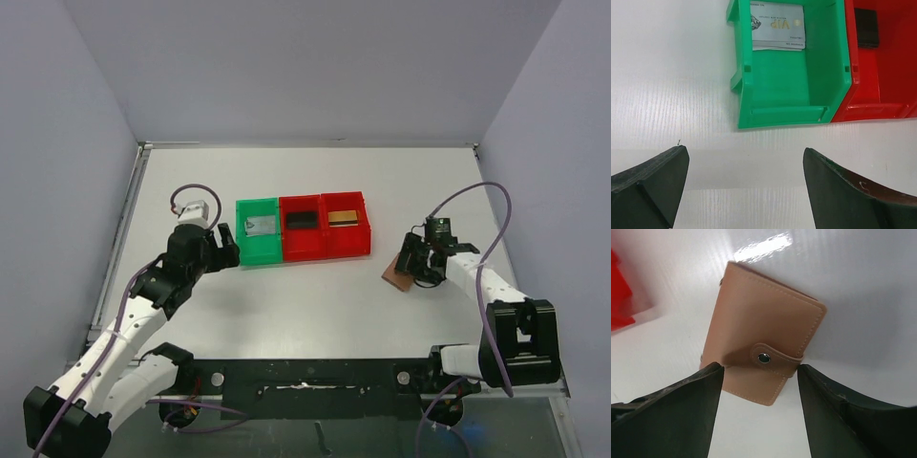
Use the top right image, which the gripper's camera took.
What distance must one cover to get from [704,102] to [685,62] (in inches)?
2.11

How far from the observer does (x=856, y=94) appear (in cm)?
34.8

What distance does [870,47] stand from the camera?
0.357m

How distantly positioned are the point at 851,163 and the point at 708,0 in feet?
0.971

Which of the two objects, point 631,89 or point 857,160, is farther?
point 857,160

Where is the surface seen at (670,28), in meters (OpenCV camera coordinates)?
(-0.114, -0.106, 0.278)

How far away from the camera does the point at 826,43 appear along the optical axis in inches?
11.05

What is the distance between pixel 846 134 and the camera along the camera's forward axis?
0.338m

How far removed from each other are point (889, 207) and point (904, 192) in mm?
369

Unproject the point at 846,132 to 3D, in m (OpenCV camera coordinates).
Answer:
(0.119, 0.026, 0.339)

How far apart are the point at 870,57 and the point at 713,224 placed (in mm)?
328

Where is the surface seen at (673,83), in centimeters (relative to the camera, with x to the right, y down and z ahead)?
(-10.9, -3.7, 27.3)

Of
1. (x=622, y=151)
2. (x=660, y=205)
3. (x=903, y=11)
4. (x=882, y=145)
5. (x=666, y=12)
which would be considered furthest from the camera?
(x=882, y=145)

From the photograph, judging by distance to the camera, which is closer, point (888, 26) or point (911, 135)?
point (888, 26)

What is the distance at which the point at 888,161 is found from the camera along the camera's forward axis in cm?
35.5

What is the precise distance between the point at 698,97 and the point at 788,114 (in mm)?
111

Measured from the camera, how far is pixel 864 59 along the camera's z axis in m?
0.359

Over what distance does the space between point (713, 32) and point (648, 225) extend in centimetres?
25.4

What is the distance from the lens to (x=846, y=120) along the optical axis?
302 mm

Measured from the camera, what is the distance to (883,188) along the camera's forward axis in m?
0.084

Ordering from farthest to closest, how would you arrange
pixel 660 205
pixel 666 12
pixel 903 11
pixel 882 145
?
1. pixel 882 145
2. pixel 903 11
3. pixel 666 12
4. pixel 660 205

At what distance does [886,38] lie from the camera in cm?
35.0

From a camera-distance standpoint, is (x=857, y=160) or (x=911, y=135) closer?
(x=857, y=160)
